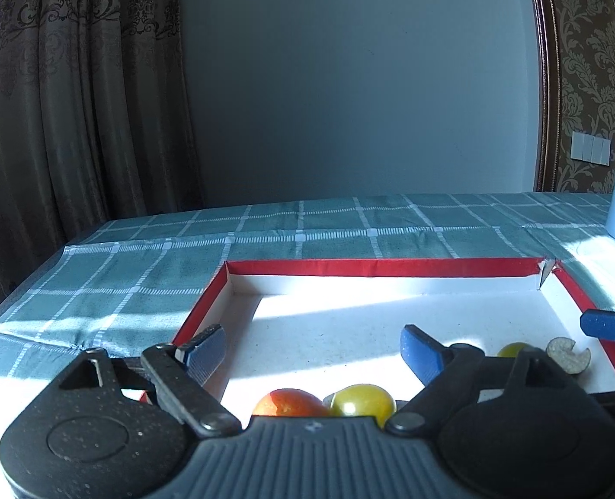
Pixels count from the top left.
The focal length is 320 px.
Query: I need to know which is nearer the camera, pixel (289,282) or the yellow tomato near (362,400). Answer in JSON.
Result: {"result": "yellow tomato near (362,400)"}
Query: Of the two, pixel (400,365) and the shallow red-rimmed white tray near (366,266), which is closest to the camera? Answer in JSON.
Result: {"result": "pixel (400,365)"}
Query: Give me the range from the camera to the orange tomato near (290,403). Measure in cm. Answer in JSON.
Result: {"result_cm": 15.0}
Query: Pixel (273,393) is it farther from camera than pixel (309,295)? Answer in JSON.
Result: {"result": false}
